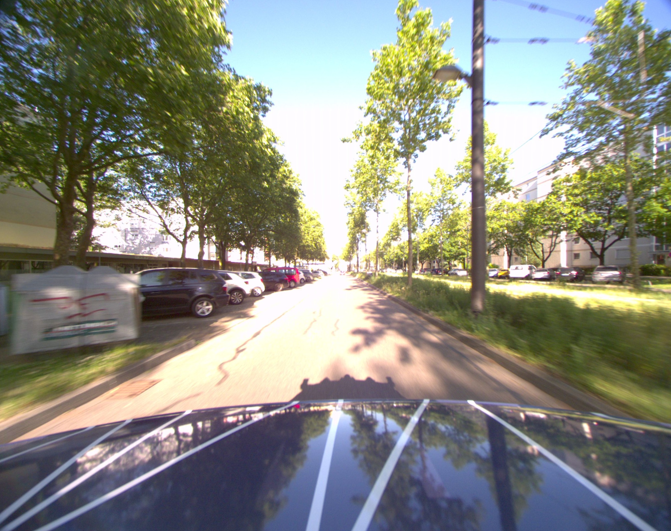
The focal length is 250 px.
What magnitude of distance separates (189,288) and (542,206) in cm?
3769

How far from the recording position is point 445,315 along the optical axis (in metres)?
7.27

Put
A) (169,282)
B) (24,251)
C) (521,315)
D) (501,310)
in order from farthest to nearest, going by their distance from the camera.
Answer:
(24,251)
(169,282)
(501,310)
(521,315)

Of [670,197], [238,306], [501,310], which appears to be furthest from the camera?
[670,197]

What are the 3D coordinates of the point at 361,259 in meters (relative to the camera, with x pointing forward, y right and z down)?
(50.26, 5.20, -1.14)

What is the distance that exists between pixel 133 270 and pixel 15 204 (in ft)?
42.7

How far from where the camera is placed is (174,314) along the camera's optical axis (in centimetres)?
787

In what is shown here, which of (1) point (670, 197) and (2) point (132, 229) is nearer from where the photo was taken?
(1) point (670, 197)

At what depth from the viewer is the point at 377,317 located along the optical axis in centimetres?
860

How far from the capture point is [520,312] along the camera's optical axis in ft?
18.0

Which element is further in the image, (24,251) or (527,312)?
(24,251)

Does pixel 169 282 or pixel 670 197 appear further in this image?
pixel 670 197

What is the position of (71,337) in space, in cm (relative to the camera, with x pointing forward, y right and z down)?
(423, -433, 119)

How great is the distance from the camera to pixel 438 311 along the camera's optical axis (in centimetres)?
742

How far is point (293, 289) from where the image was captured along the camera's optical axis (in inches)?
847

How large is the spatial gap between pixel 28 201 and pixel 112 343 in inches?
1358

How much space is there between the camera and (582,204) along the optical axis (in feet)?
102

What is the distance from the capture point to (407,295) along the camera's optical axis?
11858 mm

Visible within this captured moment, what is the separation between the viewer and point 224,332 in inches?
279

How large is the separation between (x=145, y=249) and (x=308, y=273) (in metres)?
51.0

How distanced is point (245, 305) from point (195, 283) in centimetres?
404

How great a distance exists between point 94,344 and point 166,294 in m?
3.49

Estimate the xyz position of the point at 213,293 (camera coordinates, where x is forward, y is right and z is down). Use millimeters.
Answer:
(8561, -4076, 938)
